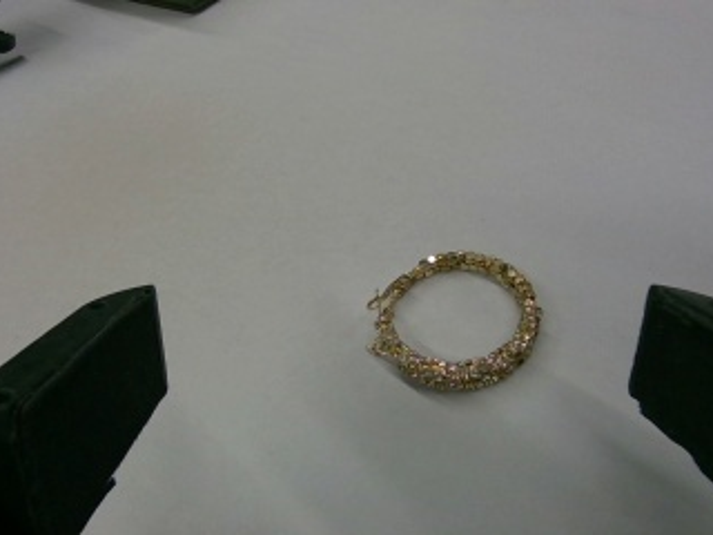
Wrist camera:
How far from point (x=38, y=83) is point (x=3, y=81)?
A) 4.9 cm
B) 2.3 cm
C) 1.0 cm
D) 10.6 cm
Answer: A
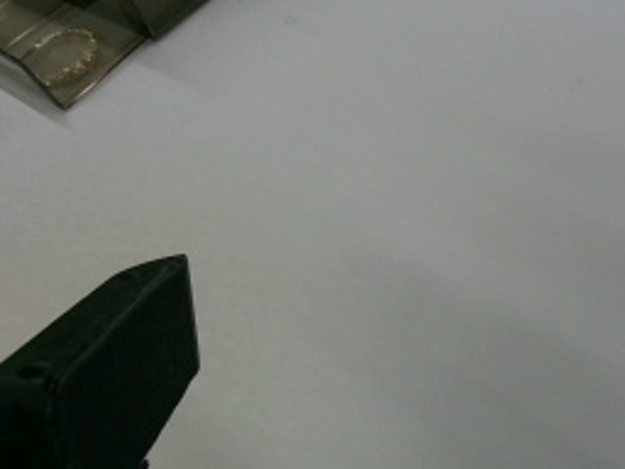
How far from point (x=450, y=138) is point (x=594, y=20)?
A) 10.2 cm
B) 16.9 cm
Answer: A
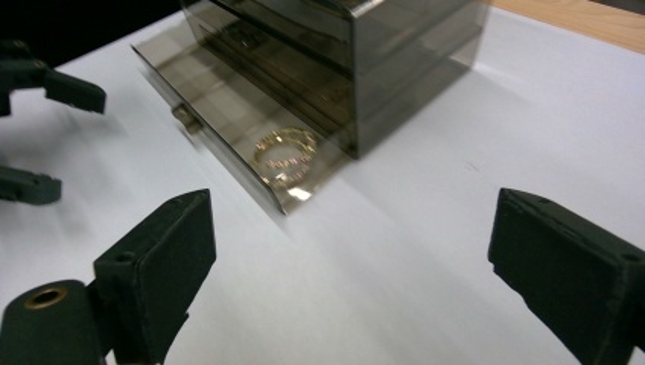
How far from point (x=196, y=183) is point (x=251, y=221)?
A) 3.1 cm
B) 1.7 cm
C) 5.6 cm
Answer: C
